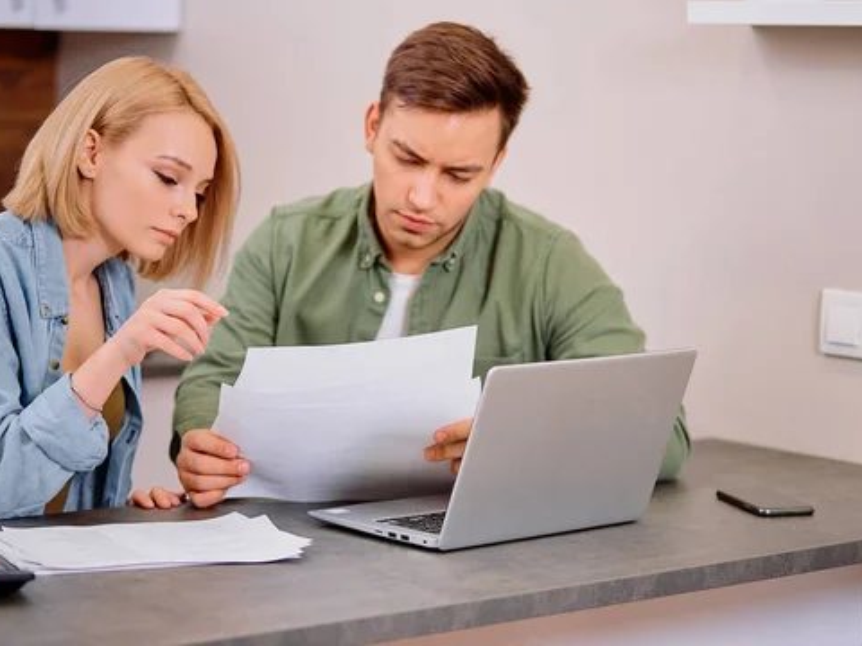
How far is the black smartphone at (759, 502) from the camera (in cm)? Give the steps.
Edges: (718, 500), (812, 505)
Physical size across the view ≈ 11.4 cm
Apparent size = √((812 − 718)² + (505 − 500)²) = 94 px
Focal length ≈ 1710 px
Distance = focal length × physical size / apparent size = 1710 × 11.4 / 94 = 207.4 cm
